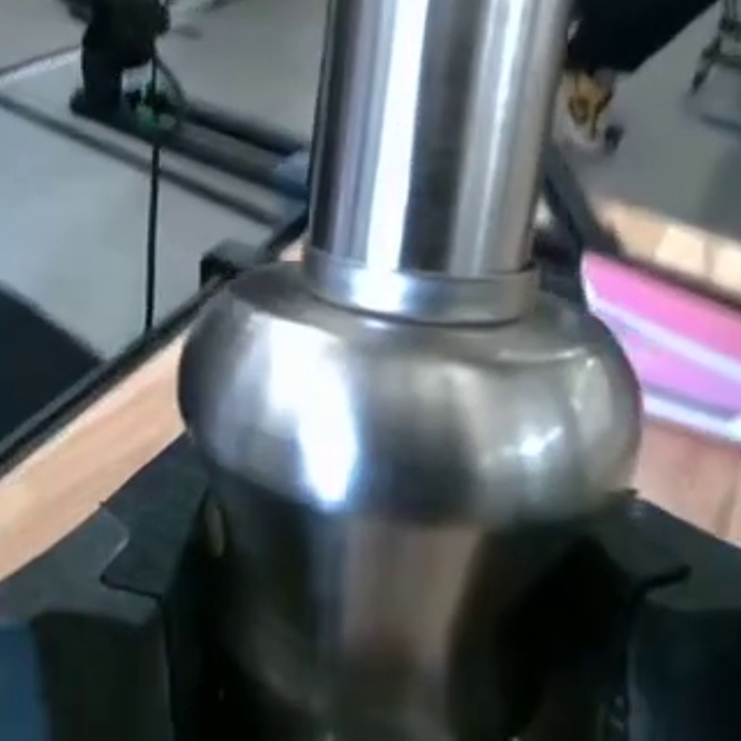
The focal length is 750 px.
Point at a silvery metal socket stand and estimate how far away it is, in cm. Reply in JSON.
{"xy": [414, 402], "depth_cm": 6.1}
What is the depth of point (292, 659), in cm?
6.9
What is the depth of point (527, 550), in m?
0.064
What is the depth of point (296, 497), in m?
0.063
